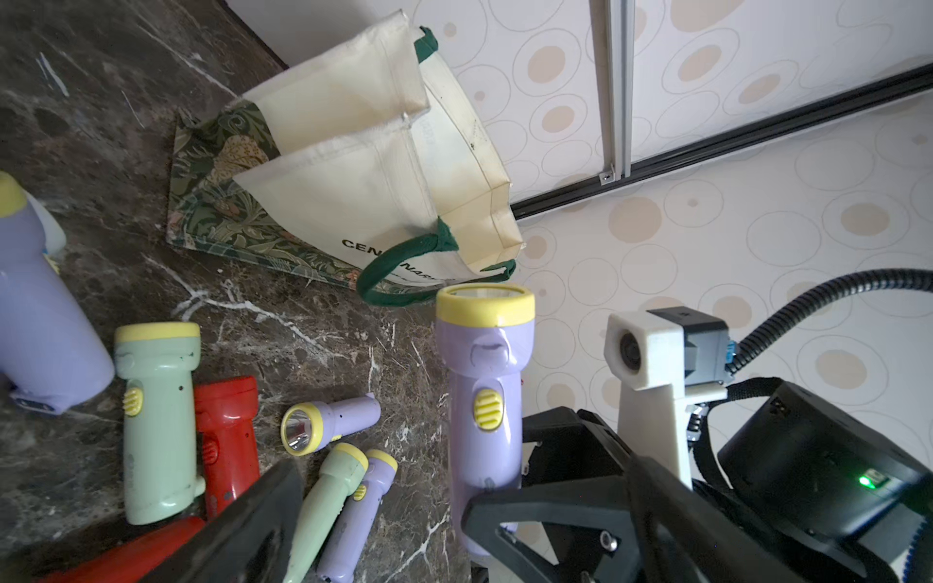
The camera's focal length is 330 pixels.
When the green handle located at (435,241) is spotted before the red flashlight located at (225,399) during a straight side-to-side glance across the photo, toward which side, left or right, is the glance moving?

left

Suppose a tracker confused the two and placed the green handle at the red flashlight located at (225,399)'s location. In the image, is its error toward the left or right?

left

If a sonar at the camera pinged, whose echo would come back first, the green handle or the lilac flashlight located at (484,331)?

the lilac flashlight

